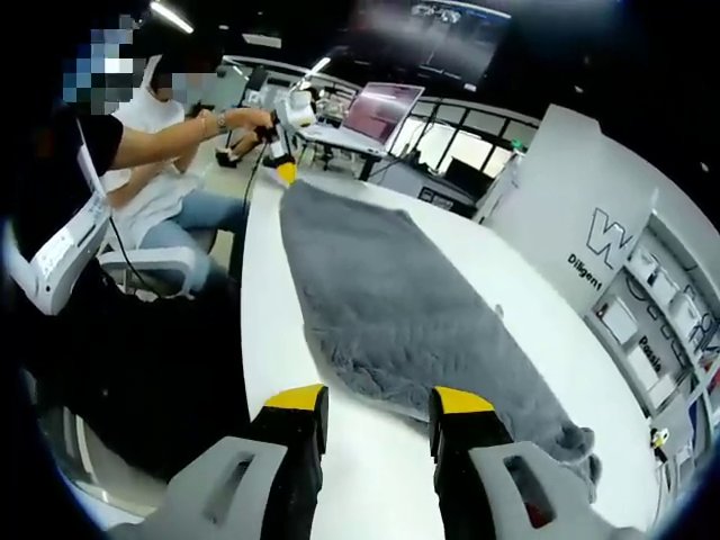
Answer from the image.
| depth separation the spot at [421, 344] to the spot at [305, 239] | 7.6 cm |
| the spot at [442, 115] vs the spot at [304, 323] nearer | the spot at [304, 323] |
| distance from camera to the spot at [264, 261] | 26.1 cm |
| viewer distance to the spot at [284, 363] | 17.4 cm |
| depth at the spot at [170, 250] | 39.3 cm |
